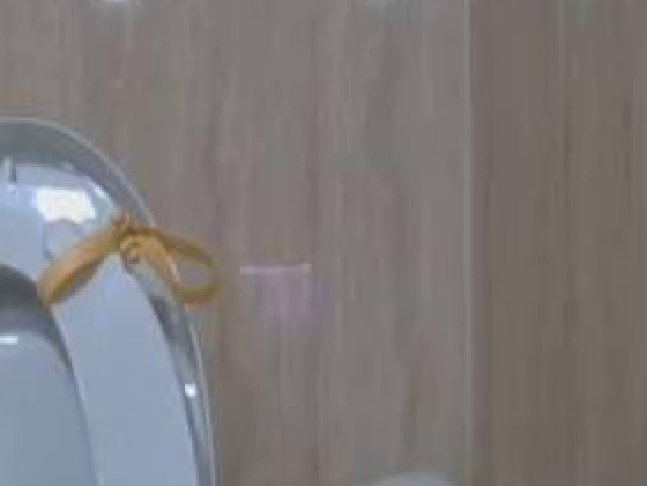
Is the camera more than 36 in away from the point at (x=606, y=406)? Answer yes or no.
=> No.
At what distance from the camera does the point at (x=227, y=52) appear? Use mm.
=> Approximately 912 mm.
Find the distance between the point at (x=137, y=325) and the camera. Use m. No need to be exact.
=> Approximately 0.59 m.
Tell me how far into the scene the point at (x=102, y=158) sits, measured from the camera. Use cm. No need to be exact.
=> Approximately 65 cm.
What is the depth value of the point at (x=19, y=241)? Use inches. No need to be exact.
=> Approximately 24 in.
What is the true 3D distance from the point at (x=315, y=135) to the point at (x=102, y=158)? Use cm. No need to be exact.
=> Approximately 32 cm.
